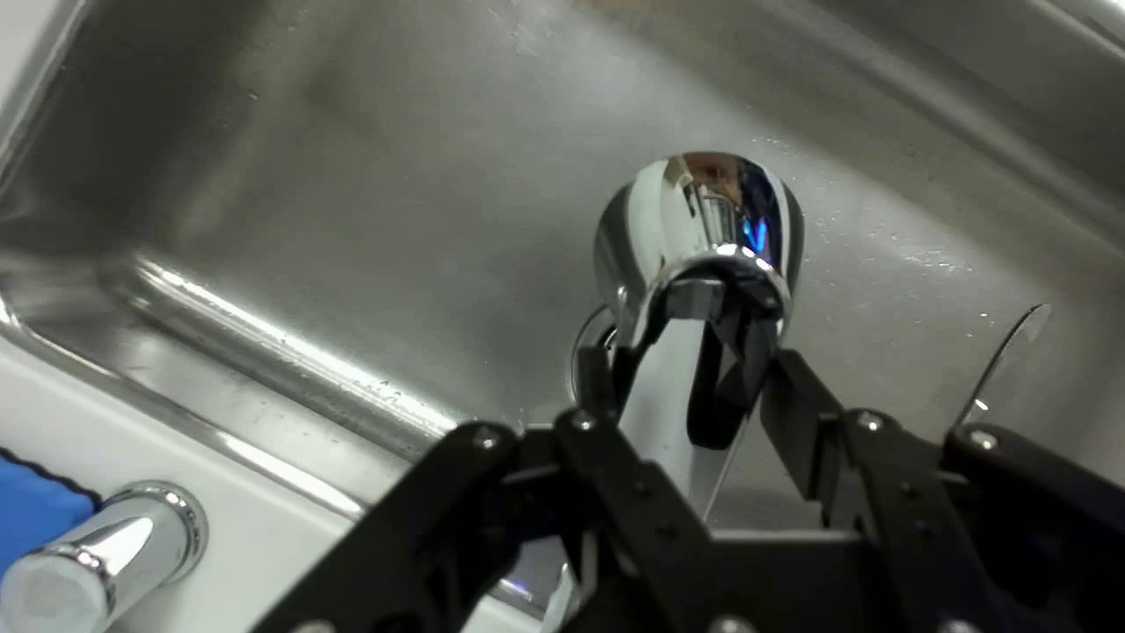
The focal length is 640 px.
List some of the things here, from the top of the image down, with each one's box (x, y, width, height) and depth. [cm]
stainless steel sink: [0, 0, 1125, 516]; 46.3 cm
chrome faucet: [541, 153, 262, 480]; 17.2 cm
blue sponge: [0, 448, 98, 130]; 29.9 cm
chrome faucet: [0, 481, 208, 152]; 29.2 cm

